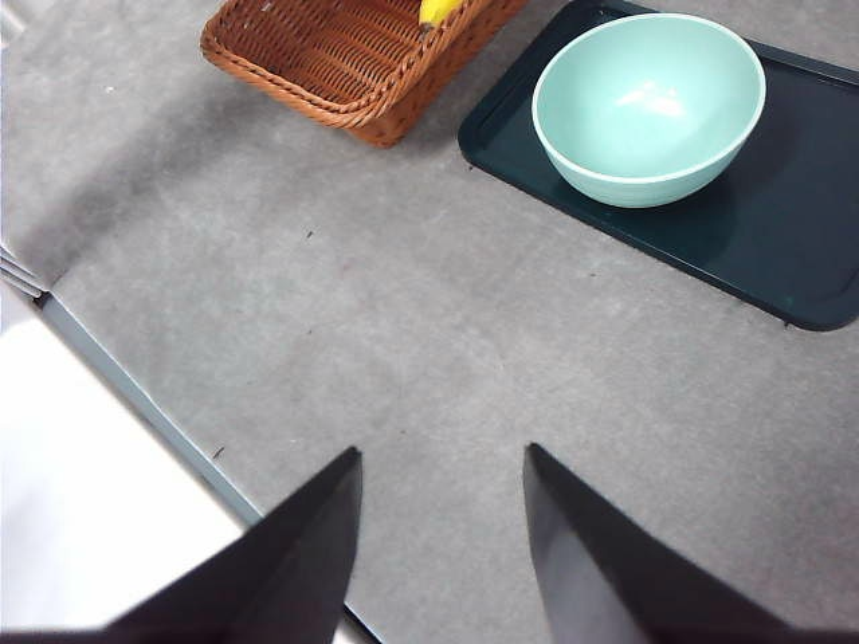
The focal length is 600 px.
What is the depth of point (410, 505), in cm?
32.5
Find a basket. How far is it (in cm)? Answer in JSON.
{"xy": [350, 63], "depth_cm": 48.0}
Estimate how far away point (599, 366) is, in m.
0.331
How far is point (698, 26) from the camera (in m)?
0.343
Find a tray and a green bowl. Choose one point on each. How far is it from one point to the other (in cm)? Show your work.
Tray: pixel (768, 234), depth ≈ 33.5 cm
Green bowl: pixel (648, 103), depth ≈ 38.2 cm
Difference across the image ≈ 10.1 cm
Depth difference = 38.2 - 33.5 = 4.7 cm
Distance = sqrt(difference across the image^2 + depth difference^2) = sqrt(10.1^2 + 4.7^2) = 11.1 cm
